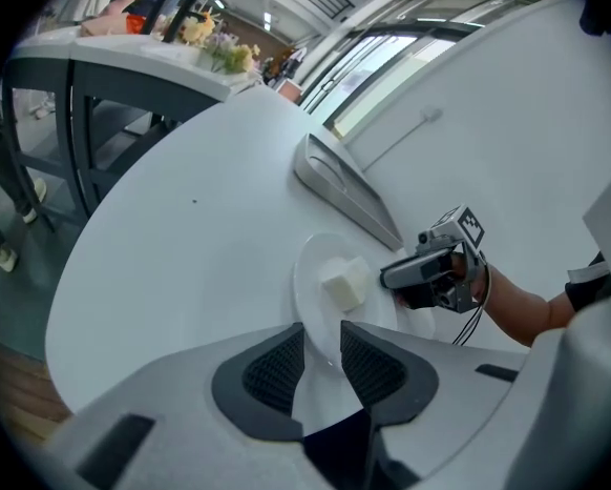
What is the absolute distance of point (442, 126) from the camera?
511 millimetres

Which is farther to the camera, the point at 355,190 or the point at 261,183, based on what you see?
the point at 355,190

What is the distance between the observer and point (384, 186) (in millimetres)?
735

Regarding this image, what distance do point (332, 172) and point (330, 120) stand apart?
2.059 meters

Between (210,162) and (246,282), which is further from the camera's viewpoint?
(210,162)

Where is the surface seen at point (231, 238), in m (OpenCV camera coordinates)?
(-0.060, -0.005, 0.122)

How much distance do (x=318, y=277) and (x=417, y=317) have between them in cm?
30.0

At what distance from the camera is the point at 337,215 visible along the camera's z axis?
0.844 ft

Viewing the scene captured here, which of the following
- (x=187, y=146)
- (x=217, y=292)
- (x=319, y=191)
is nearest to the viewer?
(x=217, y=292)

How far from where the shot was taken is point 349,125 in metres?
1.489

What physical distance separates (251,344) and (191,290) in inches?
1.96

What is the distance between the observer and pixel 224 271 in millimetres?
105

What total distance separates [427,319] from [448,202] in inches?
19.24

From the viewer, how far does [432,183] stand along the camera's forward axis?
555 mm

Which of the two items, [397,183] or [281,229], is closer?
[281,229]

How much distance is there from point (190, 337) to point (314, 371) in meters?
0.099

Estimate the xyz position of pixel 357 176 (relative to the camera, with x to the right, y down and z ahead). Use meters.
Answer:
(0.153, -0.206, 0.434)

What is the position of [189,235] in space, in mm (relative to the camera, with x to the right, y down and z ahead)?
(-83, -7, 101)

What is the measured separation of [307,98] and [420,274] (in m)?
3.649

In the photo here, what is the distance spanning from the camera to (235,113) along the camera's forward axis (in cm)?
23.7

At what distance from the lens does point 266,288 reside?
11.9 centimetres

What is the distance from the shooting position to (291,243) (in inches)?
6.32

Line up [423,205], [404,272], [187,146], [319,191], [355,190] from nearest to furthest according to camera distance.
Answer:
[187,146]
[404,272]
[319,191]
[355,190]
[423,205]
